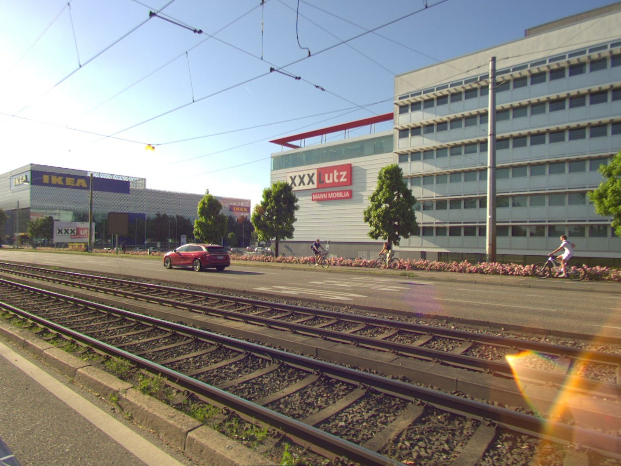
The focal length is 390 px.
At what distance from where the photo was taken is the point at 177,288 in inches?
545

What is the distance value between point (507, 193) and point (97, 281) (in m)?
44.8

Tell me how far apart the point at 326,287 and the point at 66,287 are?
9.89 m

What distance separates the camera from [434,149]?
53.2m

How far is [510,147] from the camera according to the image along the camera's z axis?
47775mm

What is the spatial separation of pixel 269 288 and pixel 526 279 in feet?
39.1

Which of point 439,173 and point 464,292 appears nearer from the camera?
point 464,292

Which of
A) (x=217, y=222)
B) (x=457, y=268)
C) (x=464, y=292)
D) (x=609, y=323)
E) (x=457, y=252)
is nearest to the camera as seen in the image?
(x=609, y=323)

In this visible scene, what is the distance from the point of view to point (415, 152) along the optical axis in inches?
2156

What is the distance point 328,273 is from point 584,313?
1391 centimetres

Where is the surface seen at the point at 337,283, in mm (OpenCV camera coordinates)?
(1131, 2102, 16633)

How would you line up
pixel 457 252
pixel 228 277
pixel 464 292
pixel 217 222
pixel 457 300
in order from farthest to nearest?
pixel 457 252, pixel 217 222, pixel 228 277, pixel 464 292, pixel 457 300

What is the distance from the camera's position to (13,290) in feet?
42.2

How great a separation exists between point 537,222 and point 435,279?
34.0m

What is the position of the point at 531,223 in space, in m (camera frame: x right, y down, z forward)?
(25.13, -1.11, 46.39)

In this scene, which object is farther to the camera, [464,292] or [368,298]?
[464,292]

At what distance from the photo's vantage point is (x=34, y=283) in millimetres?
13713

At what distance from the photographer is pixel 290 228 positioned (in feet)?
113

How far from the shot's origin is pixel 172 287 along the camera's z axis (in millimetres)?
14231

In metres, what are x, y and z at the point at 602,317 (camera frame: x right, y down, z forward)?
(6.65, 1.88, 9.38)

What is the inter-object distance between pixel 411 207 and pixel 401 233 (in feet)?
5.92

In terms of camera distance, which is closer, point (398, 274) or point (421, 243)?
point (398, 274)

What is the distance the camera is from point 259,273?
22321 mm
